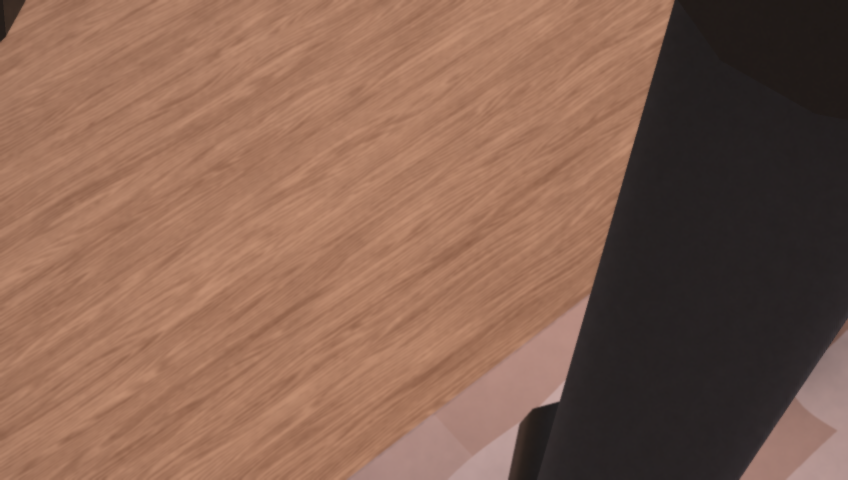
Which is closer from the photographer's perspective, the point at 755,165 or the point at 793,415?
the point at 755,165

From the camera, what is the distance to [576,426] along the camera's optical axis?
41.1cm

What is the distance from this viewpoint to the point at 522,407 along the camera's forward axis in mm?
692

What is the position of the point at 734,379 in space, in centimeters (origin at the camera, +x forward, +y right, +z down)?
(33.1, 8.4, 3.8)

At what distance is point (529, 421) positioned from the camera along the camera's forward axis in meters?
0.57

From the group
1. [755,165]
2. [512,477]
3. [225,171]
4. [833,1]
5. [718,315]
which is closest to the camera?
[833,1]

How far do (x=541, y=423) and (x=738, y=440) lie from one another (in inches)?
7.66

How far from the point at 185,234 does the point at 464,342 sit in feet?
1.23

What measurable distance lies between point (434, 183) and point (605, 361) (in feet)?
3.95

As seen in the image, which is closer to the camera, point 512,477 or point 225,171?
point 512,477

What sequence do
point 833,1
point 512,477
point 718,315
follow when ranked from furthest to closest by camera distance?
1. point 512,477
2. point 718,315
3. point 833,1

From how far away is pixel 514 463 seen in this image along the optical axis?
0.57m

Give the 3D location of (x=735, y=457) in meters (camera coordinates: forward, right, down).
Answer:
(0.386, 0.098, 0.069)

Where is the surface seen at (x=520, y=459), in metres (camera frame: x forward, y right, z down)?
(0.561, 0.044, 0.101)

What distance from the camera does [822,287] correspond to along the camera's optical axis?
0.948 feet

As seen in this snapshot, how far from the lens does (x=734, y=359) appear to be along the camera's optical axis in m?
0.32

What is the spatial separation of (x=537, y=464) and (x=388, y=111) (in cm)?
111.5

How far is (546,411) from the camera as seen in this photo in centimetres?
56.1

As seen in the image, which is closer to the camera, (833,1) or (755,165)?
(833,1)

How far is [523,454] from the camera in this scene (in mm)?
558

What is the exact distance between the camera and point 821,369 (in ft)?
2.32

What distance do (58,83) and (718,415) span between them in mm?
1439

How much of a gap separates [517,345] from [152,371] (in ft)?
1.40
